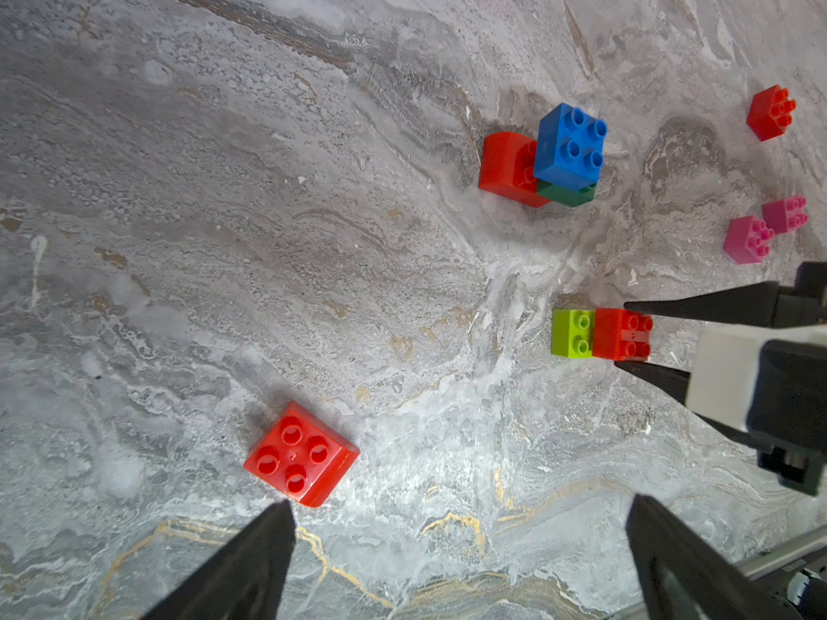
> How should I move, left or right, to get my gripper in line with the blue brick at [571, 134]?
Right.
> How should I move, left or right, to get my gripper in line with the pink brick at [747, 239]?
Right.
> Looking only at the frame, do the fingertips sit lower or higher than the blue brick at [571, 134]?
Lower.
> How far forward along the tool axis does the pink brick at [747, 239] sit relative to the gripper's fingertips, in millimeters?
249 mm.
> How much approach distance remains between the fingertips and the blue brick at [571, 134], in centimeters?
14.3 cm.
